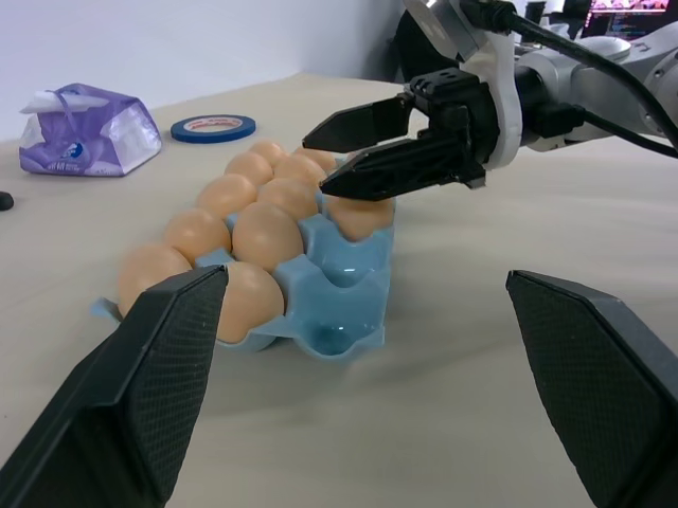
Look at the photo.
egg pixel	(357, 214)
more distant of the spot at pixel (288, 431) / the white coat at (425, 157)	Not in view
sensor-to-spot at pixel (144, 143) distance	45.9 cm
